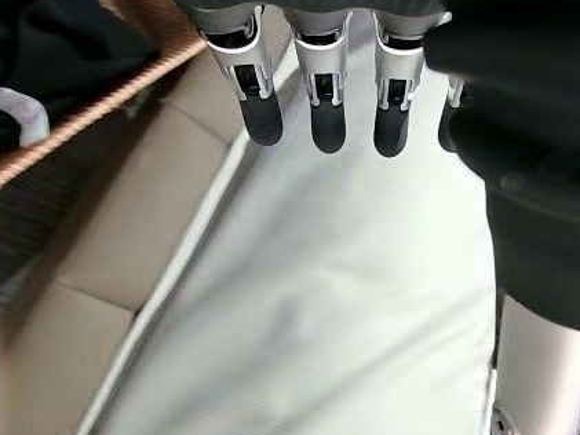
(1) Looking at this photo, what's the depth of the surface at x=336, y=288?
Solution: About 42.8 cm.
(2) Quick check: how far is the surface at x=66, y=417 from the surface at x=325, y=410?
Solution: About 23.0 cm.
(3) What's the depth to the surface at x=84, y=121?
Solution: About 42.4 cm.
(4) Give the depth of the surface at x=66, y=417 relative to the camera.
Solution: About 41.2 cm.
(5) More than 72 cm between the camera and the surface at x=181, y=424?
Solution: Nope.
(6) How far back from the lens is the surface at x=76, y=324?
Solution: About 43.0 cm.
